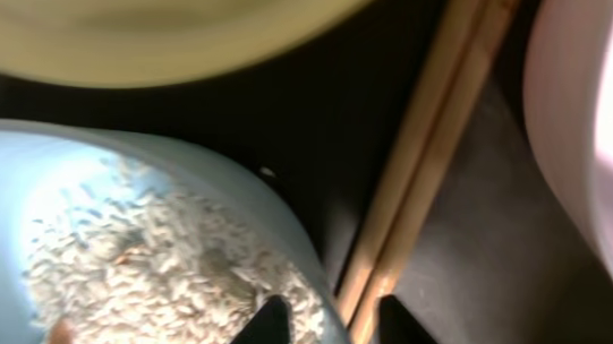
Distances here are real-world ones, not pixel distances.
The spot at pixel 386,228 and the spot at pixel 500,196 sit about 34 mm from each other.
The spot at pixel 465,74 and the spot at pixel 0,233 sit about 134 mm from each other.
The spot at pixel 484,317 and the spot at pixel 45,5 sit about 155 mm from each other.
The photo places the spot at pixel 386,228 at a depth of 110 mm.
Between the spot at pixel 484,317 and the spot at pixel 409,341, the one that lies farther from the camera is the spot at pixel 484,317.
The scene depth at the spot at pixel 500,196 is 104 mm.
